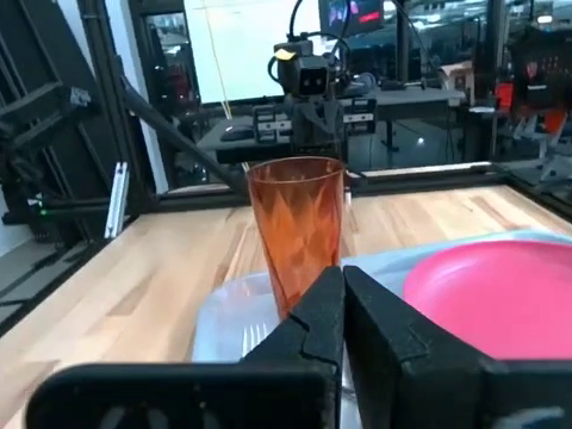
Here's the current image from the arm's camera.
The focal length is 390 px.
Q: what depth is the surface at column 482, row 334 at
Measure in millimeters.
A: 343 mm
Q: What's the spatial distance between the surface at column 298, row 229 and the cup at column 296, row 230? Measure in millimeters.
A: 2 mm
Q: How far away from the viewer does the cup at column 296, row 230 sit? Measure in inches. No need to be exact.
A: 13 in
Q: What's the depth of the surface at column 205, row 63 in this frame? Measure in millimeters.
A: 2921 mm
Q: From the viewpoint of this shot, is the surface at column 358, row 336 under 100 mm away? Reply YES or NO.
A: YES
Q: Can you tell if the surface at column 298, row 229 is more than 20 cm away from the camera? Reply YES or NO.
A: YES
